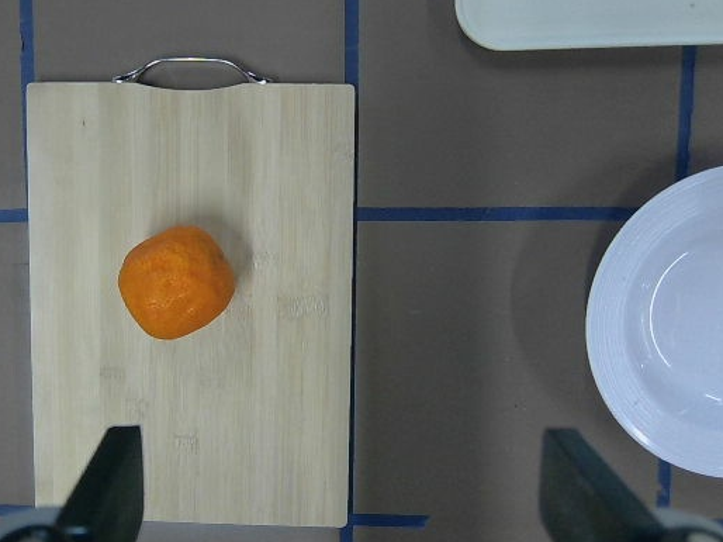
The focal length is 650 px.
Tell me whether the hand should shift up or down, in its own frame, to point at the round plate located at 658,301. down
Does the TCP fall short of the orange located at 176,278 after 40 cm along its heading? No
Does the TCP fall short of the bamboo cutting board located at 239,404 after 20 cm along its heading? Yes
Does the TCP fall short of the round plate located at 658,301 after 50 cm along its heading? No
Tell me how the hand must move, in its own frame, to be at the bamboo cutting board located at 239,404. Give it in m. left 0.047; down 0.119; forward 0.323
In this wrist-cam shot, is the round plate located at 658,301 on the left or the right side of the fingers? right
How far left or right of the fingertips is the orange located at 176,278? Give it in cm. left 8.2
